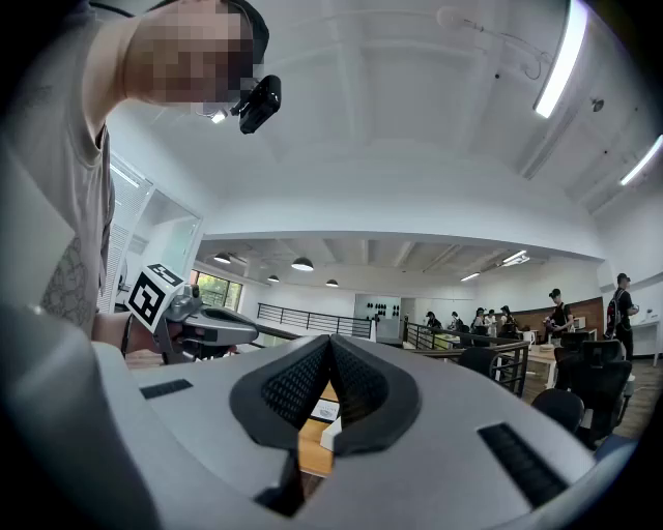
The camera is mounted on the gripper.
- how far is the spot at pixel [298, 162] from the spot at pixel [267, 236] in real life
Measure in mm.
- ~1326mm
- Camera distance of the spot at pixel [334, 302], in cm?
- ~620.1cm
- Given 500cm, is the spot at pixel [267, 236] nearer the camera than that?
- Yes
